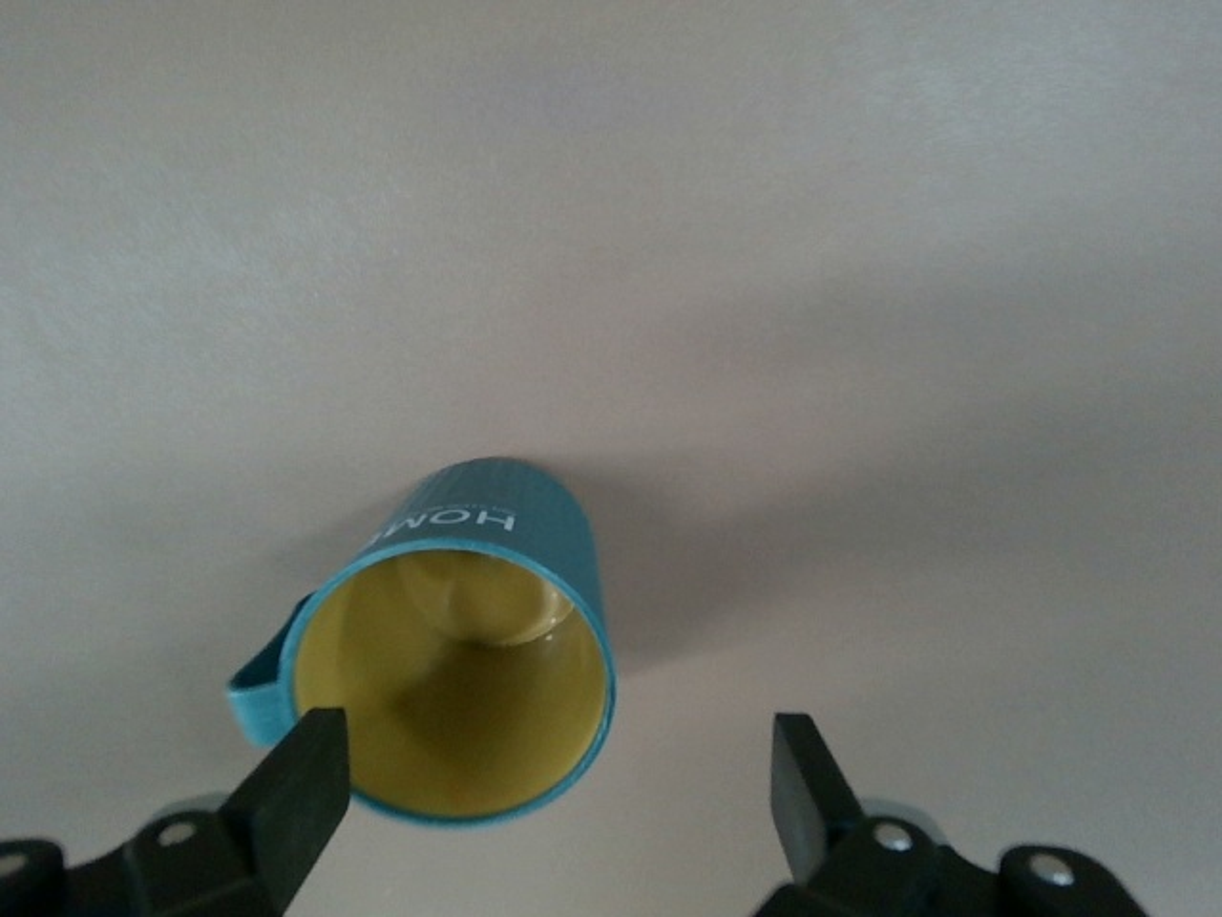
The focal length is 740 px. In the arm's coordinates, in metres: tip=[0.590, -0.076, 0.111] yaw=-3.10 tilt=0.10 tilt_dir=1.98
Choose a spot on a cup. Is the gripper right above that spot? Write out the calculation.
Cup: at (455, 639)
Where the gripper would land: (572, 557)
Offset right in the image ≈ -0.045 m
Offset up in the image ≈ -0.030 m
Image right, in the arm's axes = (cos(yaw), sin(yaw)) = (cos(-3.10), sin(-3.10)) = (-0.999, -0.042)
Image up, in the arm's axes = (-sin(yaw), cos(yaw)) = (0.042, -0.999)
Move = offset right × image right + offset up × image up = -0.045 × (-0.999, -0.042) + (-0.030) × (0.042, -0.999) = (0.044, 0.032) m
New position = tip + move = (0.590, -0.076) + (0.044, 0.032) = (0.634, -0.044) m
Length of the move = √(0.044² + 0.032²) = 0.054 m
Lined up (within 0.02 m)? 0.054 ≥ 0.02, so no
